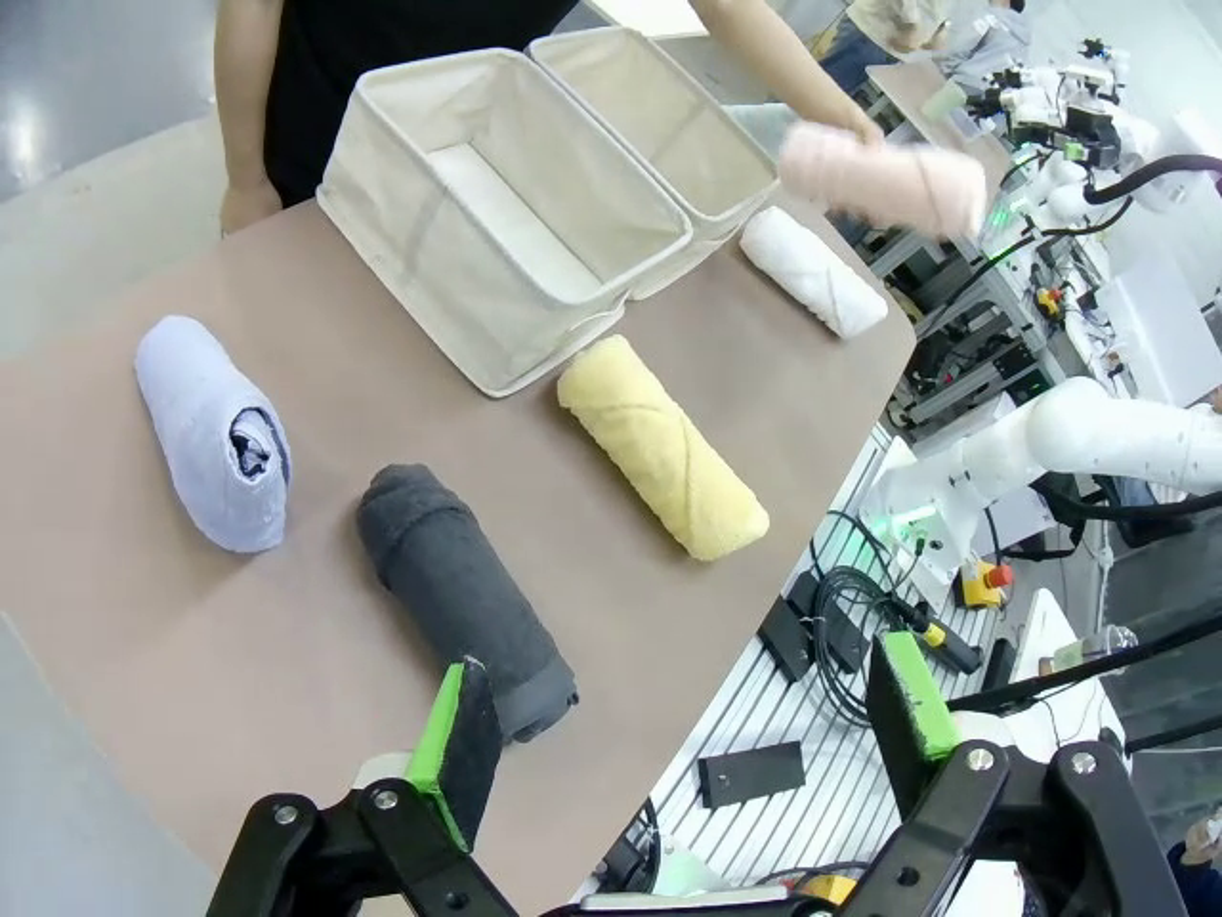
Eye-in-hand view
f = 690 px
how long is the yellow roll at (694, 491) actually, not in the image
(in millimeters)
215
open gripper how much for the yellow roll at (694, 491) (millimeters)?
73
Quick one: is the dark grey roll at (434, 558) under 110 mm wide?
yes
The dark grey roll at (434, 558): how long (millimeters)?
207
Compare the depth of the dark grey roll at (434, 558) and the yellow roll at (694, 491); which is closer to the camera?
dark grey roll
